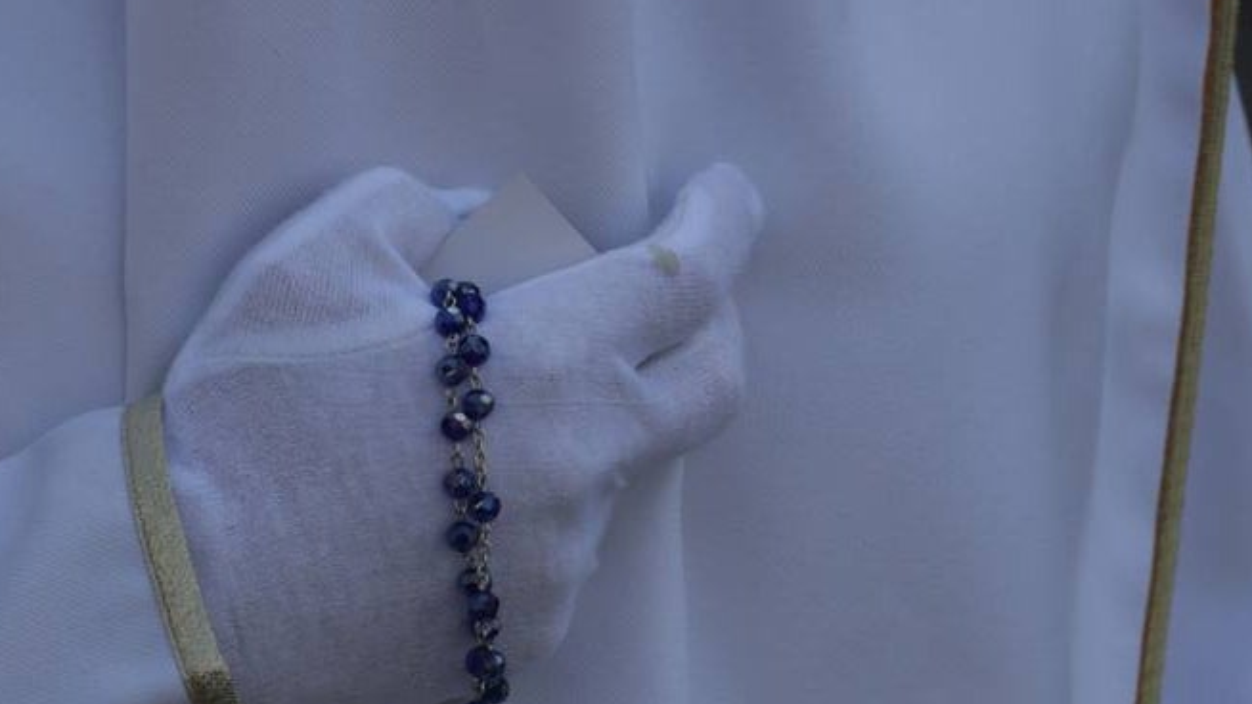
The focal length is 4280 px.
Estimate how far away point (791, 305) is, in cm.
95.4
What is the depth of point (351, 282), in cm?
88.6
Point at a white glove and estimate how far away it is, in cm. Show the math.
Pixel: (376, 444)
Opposite edges: (205, 599), (757, 201)
Apparent span = sqrt((757 - 205)^2 + (599 - 201)^2) = 681 px
True span: about 14.2 cm
Distance from the camera = focal length * true span / apparent span = 4280 * 14.2 / 681 = 89.2 cm
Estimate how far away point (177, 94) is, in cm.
90.9
